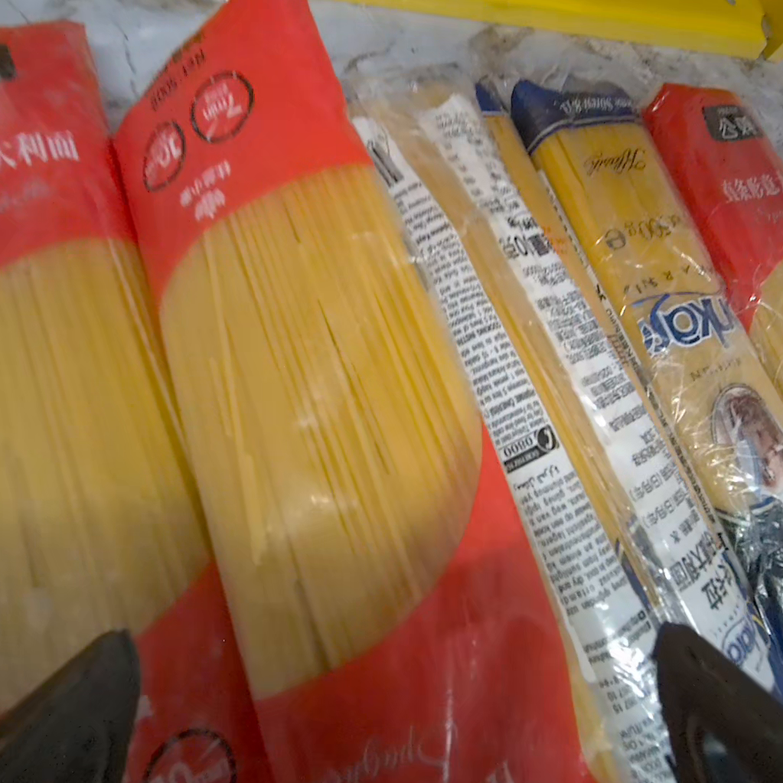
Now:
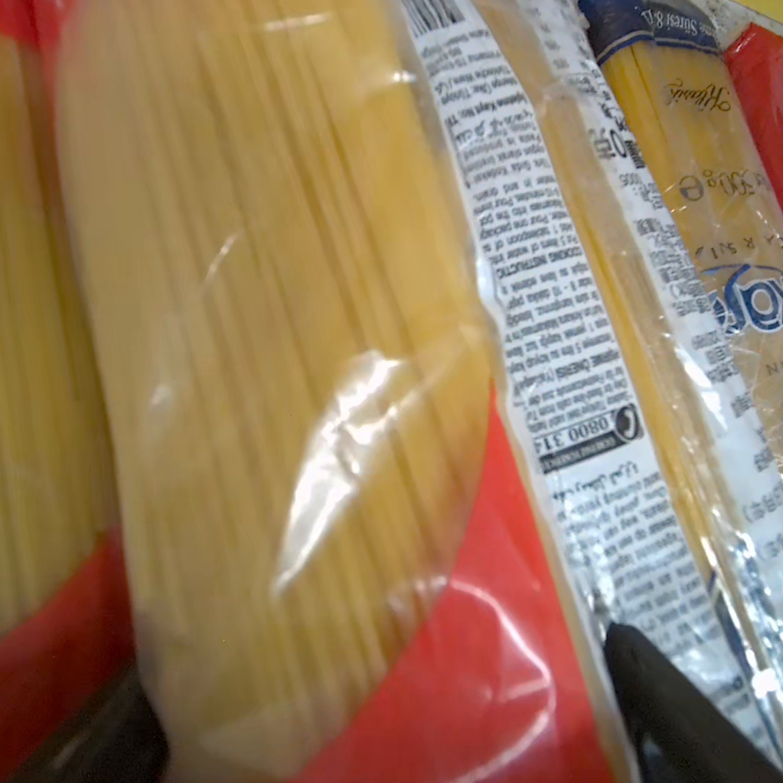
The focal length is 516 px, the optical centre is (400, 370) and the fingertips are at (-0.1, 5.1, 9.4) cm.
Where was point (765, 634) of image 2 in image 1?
[657, 579]
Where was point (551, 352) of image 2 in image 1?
[485, 397]
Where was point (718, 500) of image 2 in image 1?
[613, 487]
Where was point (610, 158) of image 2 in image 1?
[515, 258]
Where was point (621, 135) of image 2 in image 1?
[526, 235]
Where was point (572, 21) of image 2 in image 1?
[486, 153]
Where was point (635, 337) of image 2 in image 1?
[544, 379]
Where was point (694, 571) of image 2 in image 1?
[605, 539]
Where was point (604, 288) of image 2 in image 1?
[519, 348]
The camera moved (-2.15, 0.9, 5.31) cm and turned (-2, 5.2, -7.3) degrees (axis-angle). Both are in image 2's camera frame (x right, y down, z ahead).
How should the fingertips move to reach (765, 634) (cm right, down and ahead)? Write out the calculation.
Same point in image 1: (657, 579)
Lens distortion: small
Without the rotation = (657, 579) rotated by (2, -5.2, 7.3) degrees = (572, 577)
Parallax in x = 572 - 765 = -193 px
Pixels from centre = 572 - 400 = 172 px
Depth = (focal length * move right - pixels from centre * move ahead) / parallax = (516 * (-2.15) - 172 * 5.31) / (-193) = (-1109.4 - 913.32) / (-193) = -2022.72 / (-193) = 10.5 cm
Right of the camera: about 7.5 cm
Down from the camera: about 5.0 cm
From the fingertips = (right, down, depth) - fingertips = (7.5, 5.0, 10.5) - (-0.1, 5.1, 9.4) = (7.6, -0.1, 1.1) cm
Would closing now pinch that exact spot? no
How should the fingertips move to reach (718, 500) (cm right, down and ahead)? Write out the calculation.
Same point in image 1: (613, 487)
Lens distortion: small
Without the rotation = (613, 487) rotated by (2, -5.2, 7.3) degrees = (544, 487)
Parallax in x = 544 - 718 = -174 px
Pixels from centre = 544 - 400 = 144 px
Depth = (focal length * move right - pixels from centre * move ahead) / parallax = (516 * (-2.15) - 144 * 5.31) / (-174) = (-1109.4 - 764.64) / (-174) = -1874.04 / (-174) = 10.8 cm
Right of the camera: about 6.7 cm
Down from the camera: about 2.5 cm
From the fingertips = (right, down, depth) - fingertips = (6.7, 2.5, 10.8) - (-0.1, 5.1, 9.4) = (6.8, -2.6, 1.4) cm
Would closing now pinch that exact spot? no
